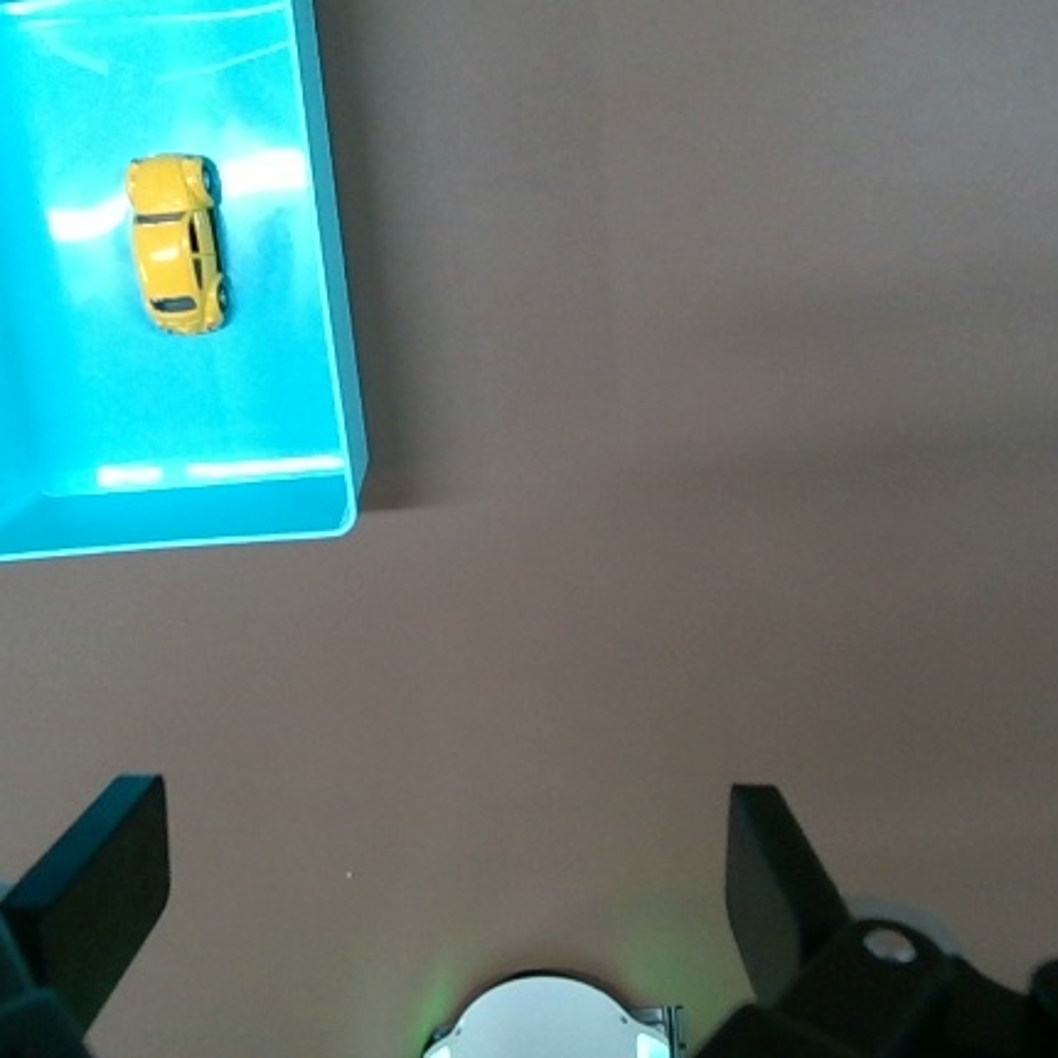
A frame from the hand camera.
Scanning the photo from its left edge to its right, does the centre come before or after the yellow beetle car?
After
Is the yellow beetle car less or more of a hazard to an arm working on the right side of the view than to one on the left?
Less
